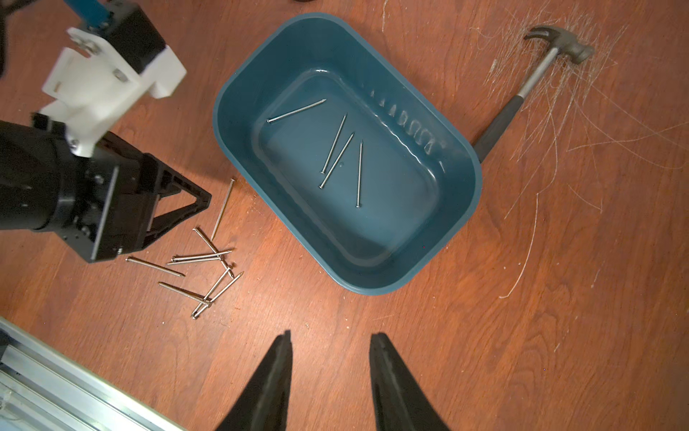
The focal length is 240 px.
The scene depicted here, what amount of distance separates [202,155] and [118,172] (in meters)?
0.15

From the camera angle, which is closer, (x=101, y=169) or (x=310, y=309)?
(x=101, y=169)

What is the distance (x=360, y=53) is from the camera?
0.24 meters

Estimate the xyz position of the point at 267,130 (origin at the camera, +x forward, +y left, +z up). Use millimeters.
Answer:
(288, 82, 92)

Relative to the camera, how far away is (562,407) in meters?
0.25

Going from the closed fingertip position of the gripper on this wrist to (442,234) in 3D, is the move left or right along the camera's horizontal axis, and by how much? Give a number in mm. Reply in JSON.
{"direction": "right", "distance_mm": 92}

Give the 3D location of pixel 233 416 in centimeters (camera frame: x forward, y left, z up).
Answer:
(6.1, 2.6, -4.8)

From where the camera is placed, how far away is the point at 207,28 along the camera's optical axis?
0.999 feet

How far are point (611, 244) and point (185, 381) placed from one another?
19.26 inches

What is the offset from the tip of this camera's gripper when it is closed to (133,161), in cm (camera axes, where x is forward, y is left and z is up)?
(6.1, 13.1, 8.2)

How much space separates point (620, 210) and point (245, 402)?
0.38 m

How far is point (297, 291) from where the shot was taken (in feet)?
0.91

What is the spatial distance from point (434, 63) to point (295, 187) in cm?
21.2

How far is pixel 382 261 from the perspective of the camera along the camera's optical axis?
262 mm

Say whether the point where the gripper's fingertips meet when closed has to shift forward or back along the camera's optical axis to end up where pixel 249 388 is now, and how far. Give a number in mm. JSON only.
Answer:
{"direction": "back", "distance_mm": 27}

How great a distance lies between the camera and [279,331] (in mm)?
274

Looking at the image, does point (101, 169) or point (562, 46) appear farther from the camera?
point (562, 46)

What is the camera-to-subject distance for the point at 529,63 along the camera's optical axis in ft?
0.91

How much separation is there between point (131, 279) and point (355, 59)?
0.35m

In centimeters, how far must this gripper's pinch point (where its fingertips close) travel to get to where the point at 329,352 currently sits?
19.6

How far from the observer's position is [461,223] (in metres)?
0.20

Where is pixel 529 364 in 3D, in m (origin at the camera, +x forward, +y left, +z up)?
(0.252, -0.202, -0.147)

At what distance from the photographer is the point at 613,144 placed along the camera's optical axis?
0.26m

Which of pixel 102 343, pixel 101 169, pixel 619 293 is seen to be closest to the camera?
pixel 101 169

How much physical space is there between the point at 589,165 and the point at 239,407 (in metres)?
0.37

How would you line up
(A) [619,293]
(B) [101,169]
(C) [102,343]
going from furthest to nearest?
1. (C) [102,343]
2. (A) [619,293]
3. (B) [101,169]
